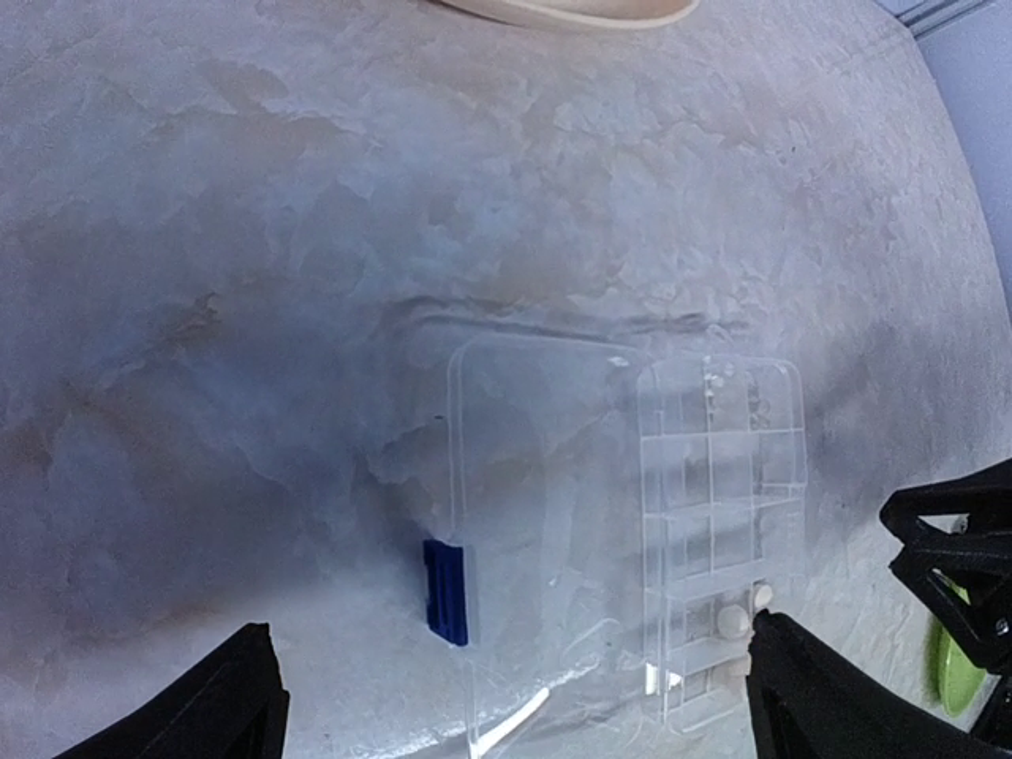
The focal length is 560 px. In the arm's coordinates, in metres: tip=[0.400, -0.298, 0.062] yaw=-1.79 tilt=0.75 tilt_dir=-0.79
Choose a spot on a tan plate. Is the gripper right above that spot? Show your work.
Tan plate: at (581, 22)
Where the gripper would land: (437, 607)
Offset right in the picture ≈ 0.040 m
Offset up in the picture ≈ 0.174 m
Picture right, in the arm's axes = (cos(yaw), sin(yaw)) = (cos(-1.79), sin(-1.79)) = (-0.217, -0.976)
Picture up, in the arm's axes = (-sin(yaw), cos(yaw)) = (0.976, -0.217)
Move = offset right × picture right + offset up × picture up = 0.040 × (-0.217, -0.976) + 0.174 × (0.976, -0.217) = (0.161, -0.077) m
Target = tip + move = (0.400, -0.298) + (0.161, -0.077) = (0.561, -0.375) m
Length of the move = √(0.161² + (-0.077)²) = 0.178 m
Lined up (within 0.02 m)? 0.178 ≥ 0.02, so no
